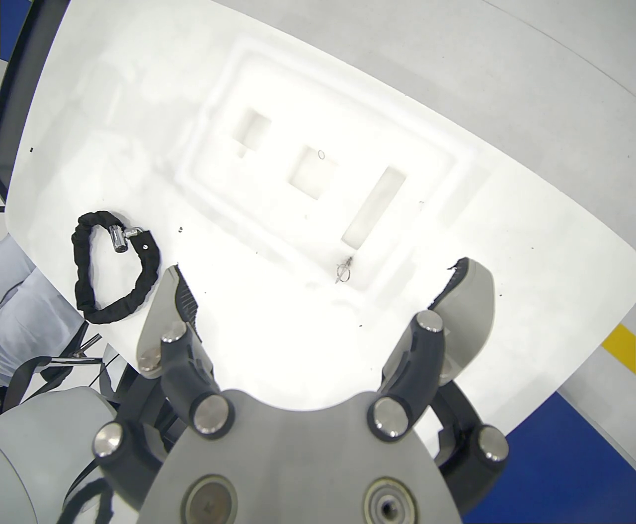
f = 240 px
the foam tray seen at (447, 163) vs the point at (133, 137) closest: the foam tray seen at (447, 163)
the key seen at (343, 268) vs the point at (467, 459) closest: the point at (467, 459)
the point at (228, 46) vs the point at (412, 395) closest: the point at (412, 395)
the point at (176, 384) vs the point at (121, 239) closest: the point at (176, 384)
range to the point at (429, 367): 6.9 cm
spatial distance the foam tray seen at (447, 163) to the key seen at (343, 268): 16.0 cm
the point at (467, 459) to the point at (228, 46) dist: 44.8 cm
